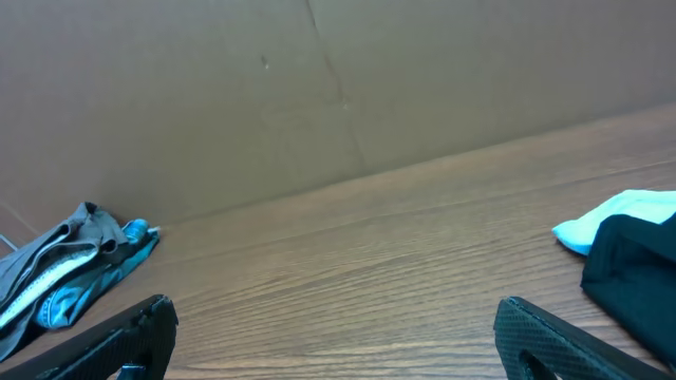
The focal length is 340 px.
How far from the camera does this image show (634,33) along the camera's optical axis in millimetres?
506

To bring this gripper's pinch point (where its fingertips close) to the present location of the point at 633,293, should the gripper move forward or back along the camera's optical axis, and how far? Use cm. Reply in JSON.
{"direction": "forward", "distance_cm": 15.9}

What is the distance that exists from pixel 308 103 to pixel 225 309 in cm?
36.2

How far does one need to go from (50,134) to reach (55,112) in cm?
5.6

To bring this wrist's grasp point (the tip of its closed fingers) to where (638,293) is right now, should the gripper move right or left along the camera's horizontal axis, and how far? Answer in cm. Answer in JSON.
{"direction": "right", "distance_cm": 22.5}

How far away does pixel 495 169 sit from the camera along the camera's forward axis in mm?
521

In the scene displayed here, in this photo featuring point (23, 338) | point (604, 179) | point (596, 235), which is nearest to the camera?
point (596, 235)

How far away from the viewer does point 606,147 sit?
47.7 cm

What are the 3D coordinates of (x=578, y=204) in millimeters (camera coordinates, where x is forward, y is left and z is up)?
(391, -280, -18)

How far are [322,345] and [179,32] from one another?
538 mm

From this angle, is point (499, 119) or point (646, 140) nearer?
point (646, 140)

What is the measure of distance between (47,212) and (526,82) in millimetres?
1039

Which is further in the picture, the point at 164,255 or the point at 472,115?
the point at 164,255

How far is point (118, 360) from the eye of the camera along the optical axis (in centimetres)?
7.1

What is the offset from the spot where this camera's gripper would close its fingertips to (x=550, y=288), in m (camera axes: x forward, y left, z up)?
(0.209, -0.193, -0.055)

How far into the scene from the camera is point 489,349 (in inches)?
10.71

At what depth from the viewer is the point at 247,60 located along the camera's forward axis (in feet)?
1.904

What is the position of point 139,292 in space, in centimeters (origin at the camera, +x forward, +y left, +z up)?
(53.8, 30.9, -16.5)

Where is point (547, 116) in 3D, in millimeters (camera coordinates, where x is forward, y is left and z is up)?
(575, -360, 122)

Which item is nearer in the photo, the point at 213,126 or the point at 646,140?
the point at 646,140

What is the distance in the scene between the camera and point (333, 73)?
1.896 ft

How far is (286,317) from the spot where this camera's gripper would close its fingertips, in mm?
310

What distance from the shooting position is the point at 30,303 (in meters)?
0.498

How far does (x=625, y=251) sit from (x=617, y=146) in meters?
0.276

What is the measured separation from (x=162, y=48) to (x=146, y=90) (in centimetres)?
8.8

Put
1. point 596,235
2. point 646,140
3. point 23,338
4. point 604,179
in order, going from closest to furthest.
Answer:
point 596,235 → point 604,179 → point 646,140 → point 23,338

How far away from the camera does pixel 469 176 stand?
0.527 m
